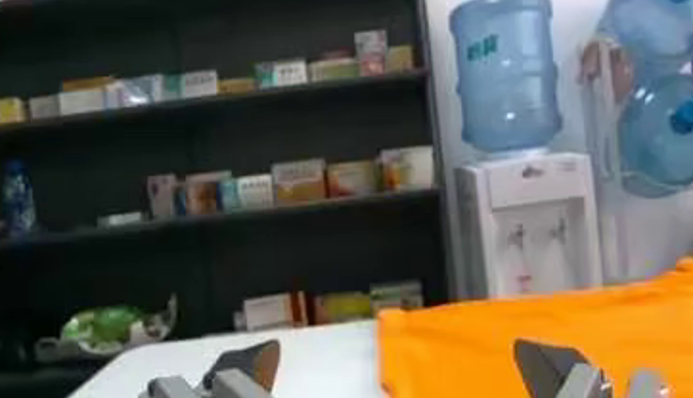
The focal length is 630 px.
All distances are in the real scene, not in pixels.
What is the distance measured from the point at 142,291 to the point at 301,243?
1.685 ft

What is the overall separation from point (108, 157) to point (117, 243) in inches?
10.35

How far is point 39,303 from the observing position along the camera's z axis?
6.483ft

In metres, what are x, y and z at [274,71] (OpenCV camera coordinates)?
(-0.197, -0.351, 1.756)

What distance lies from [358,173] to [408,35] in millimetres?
439

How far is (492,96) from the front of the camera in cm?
159.6

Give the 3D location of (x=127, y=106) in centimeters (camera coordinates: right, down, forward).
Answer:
(-58.7, -24.8, 171.5)

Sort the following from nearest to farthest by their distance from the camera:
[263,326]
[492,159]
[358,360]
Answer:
[358,360] < [492,159] < [263,326]

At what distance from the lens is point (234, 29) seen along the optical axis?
6.188ft

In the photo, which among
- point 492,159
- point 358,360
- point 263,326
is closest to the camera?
point 358,360

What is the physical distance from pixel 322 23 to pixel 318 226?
0.603 meters

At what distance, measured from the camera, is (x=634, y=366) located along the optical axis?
45.7 centimetres

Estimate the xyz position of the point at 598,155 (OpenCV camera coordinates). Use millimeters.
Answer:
(709, -121, 1739)

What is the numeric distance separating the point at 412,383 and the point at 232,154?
1519mm

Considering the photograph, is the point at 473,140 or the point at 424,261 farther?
the point at 424,261

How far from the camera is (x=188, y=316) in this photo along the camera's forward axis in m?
1.957

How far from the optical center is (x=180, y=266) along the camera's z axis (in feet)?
6.376

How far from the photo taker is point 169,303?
1935 mm

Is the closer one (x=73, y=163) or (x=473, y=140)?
(x=473, y=140)

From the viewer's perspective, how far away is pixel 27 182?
1.790 m

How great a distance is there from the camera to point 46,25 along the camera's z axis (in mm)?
1864

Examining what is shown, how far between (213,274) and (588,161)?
1.133 m
